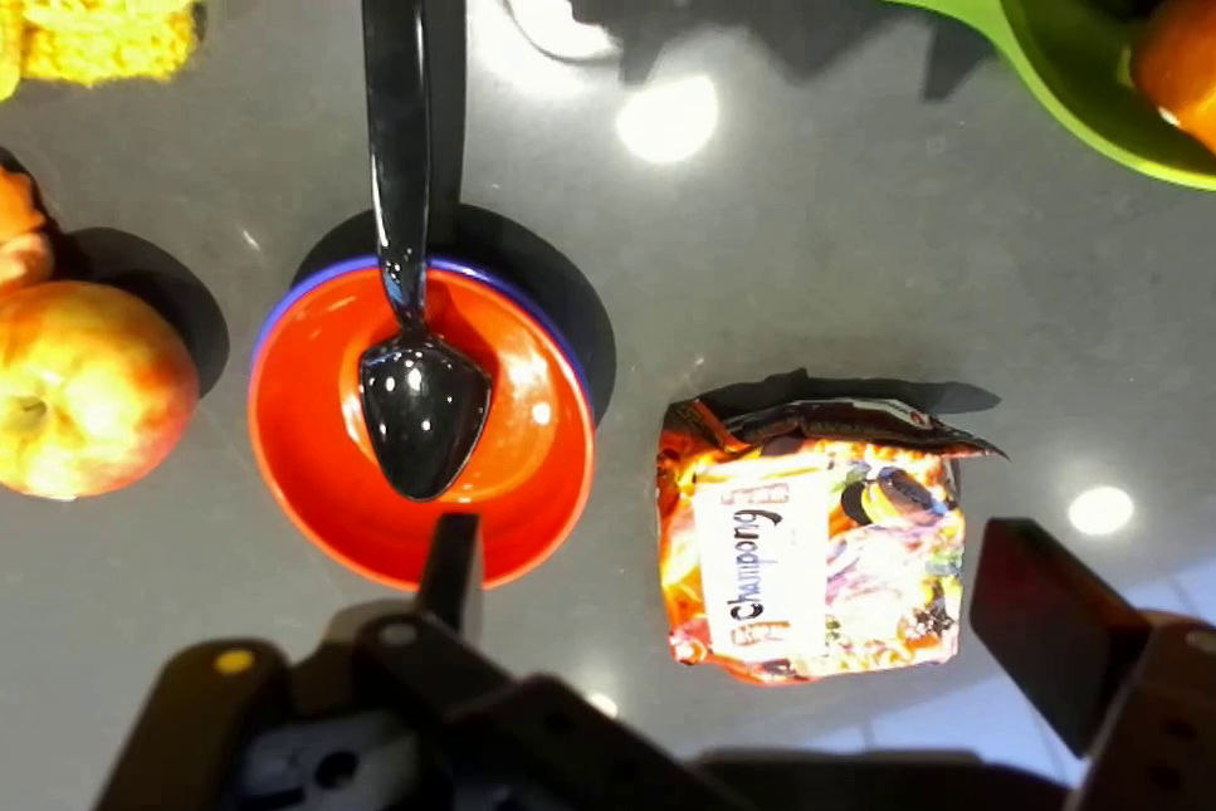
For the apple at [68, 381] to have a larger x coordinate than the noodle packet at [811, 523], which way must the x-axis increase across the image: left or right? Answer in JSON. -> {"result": "left"}
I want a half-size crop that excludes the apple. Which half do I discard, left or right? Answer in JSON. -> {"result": "left"}
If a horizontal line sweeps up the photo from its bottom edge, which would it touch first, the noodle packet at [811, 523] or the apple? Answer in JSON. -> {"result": "the noodle packet"}
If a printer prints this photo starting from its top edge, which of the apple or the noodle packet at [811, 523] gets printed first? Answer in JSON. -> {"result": "the apple"}
